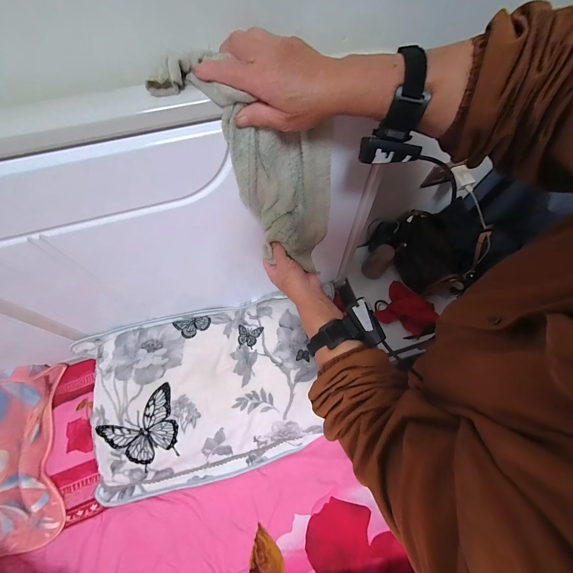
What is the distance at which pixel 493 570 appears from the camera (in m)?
0.12

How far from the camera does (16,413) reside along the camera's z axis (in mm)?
624

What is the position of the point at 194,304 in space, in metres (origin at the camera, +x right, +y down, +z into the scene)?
(-0.261, 0.052, 0.698)

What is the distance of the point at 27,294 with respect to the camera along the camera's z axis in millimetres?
508

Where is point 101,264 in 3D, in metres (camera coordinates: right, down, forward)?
(-0.451, -0.054, 0.595)

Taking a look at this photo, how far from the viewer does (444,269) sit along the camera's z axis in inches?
31.36

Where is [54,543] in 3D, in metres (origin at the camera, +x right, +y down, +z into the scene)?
(-0.536, 0.595, 0.566)

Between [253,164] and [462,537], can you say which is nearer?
[462,537]

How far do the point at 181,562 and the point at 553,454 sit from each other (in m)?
0.78

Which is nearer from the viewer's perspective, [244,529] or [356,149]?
[356,149]

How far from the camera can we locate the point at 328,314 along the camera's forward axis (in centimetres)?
38.1

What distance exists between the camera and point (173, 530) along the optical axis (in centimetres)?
57.9

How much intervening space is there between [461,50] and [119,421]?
849 mm

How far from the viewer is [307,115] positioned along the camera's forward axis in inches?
10.98

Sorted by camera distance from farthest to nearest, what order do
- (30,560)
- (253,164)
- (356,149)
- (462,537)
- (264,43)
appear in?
(30,560) > (356,149) > (253,164) > (264,43) > (462,537)

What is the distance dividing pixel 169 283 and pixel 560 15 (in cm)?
76.2

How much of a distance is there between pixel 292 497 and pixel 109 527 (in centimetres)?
43.7

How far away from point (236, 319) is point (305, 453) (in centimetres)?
39.5

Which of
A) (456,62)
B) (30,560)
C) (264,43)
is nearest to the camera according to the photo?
(456,62)

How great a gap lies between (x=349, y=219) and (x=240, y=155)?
31.6 cm

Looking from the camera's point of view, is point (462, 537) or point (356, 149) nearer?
point (462, 537)

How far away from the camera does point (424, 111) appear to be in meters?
0.27

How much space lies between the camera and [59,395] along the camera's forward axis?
684 mm
